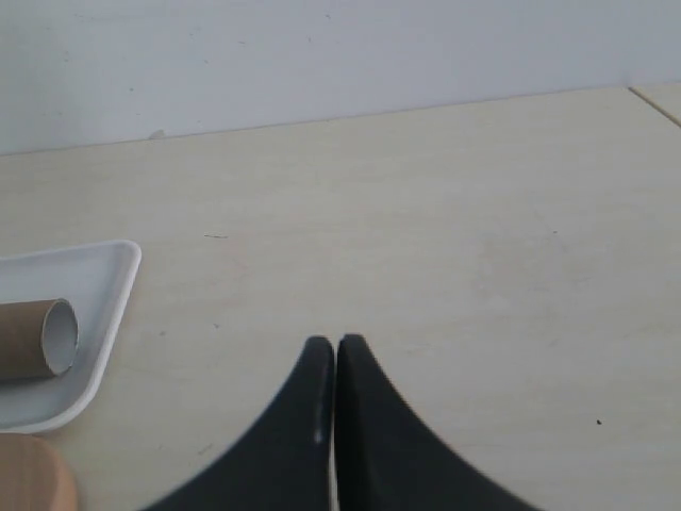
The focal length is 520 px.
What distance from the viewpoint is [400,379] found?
324 mm

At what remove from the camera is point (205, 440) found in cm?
30.5

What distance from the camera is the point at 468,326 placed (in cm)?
35.4

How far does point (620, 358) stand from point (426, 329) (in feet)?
0.385

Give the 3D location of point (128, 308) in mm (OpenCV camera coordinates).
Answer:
(-163, 57, 408)

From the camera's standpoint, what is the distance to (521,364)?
12.76 inches

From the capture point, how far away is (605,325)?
0.343 m

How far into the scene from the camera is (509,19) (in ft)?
1.984

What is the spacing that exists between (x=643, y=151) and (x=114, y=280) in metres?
0.502

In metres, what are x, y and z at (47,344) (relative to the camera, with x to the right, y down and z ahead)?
(-0.186, 0.070, 0.338)

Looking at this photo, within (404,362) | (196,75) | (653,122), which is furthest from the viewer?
(196,75)

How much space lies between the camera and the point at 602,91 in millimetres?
645

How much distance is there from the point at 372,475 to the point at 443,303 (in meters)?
0.317

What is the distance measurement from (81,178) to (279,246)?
0.297 m

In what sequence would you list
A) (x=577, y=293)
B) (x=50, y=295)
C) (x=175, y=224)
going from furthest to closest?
(x=175, y=224) > (x=50, y=295) > (x=577, y=293)

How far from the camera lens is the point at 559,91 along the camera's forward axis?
657 mm

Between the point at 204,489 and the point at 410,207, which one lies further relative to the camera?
the point at 410,207

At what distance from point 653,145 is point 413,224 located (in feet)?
0.871

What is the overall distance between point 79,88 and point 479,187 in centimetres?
48.6

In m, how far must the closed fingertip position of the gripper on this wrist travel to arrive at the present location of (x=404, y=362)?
0.225

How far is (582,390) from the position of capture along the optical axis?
304mm

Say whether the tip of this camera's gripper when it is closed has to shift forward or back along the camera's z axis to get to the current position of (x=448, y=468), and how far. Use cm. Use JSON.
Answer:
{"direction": "back", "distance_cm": 5.2}

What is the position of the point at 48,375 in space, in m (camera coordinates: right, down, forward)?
(-0.189, 0.092, 0.345)

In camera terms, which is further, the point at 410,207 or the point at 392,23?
the point at 392,23

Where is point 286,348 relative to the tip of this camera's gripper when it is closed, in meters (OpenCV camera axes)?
(-0.035, 0.046, 0.236)

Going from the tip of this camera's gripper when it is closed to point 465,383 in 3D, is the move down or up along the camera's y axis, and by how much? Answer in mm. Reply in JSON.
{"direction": "down", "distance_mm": 58}

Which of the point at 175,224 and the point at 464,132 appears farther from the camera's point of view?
the point at 464,132
